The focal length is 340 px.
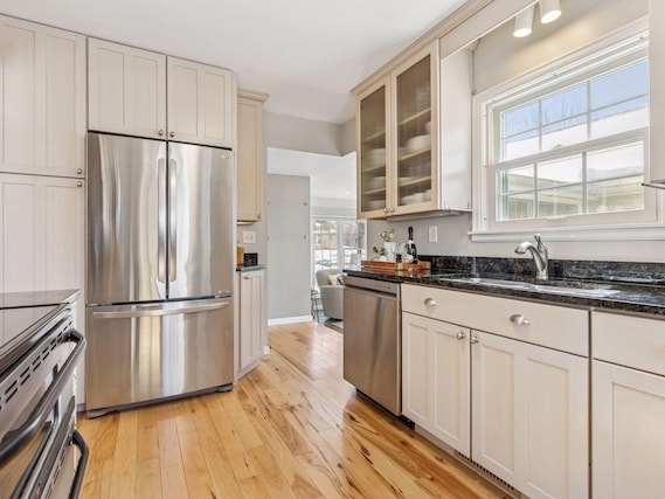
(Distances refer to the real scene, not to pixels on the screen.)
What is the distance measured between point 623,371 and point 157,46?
301 centimetres

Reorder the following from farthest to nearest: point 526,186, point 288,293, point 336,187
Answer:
1. point 336,187
2. point 288,293
3. point 526,186

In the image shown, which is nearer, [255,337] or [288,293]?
[255,337]

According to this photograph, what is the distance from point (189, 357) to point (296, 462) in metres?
1.10

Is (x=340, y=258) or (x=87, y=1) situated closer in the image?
(x=87, y=1)

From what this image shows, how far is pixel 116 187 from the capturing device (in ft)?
7.04

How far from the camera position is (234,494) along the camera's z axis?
1.49 metres

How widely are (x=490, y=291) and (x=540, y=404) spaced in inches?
18.1

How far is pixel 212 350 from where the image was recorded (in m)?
2.48

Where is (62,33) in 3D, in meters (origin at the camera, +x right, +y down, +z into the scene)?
(-1.72, -1.37, 2.11)

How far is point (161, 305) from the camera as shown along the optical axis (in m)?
2.27

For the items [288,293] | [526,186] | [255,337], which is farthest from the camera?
[288,293]

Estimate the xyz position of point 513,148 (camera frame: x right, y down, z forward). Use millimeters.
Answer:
(1157, -646, 2261)

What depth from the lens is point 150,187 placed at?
2243 millimetres

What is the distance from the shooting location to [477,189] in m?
2.35

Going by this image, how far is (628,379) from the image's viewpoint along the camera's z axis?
43.3 inches

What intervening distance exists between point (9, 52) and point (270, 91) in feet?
5.79

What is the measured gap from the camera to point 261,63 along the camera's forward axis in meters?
2.60

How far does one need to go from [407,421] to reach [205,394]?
1454 mm

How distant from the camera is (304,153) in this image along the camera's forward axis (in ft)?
12.5

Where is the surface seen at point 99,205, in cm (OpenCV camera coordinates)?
(-147, -28, 211)

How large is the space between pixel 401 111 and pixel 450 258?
1.13 metres

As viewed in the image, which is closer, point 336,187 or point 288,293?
point 288,293
